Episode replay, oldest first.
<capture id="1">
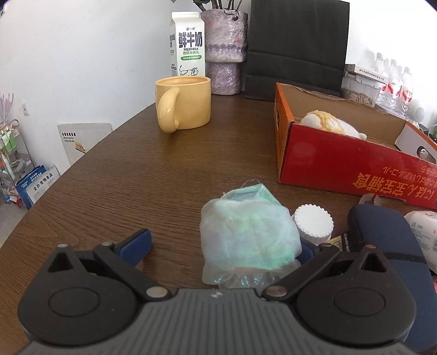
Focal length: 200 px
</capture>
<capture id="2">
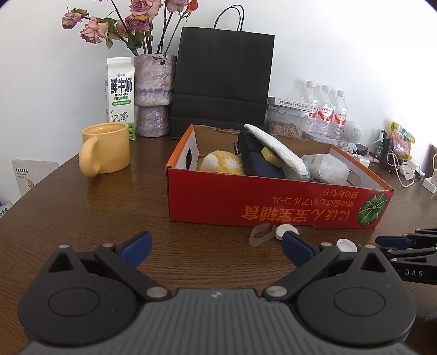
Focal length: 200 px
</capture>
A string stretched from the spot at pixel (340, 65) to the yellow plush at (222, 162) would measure 0.650 meters.
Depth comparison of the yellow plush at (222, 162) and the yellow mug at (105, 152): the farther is the yellow mug.
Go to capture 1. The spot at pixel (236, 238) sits 0.104 meters from the camera.
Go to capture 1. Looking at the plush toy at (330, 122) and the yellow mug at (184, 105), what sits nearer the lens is the plush toy.
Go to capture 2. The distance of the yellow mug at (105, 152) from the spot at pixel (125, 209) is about 0.132 meters.
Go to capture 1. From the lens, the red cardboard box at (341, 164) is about 0.180 meters away.
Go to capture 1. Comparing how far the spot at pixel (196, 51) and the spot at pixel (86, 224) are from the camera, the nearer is the spot at pixel (86, 224).
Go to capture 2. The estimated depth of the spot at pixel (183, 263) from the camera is 0.188 meters.
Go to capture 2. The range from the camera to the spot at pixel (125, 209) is 0.252 meters.
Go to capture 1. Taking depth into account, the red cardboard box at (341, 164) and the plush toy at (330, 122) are 0.063 meters apart.
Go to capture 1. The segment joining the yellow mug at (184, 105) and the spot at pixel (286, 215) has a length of 0.249 meters.
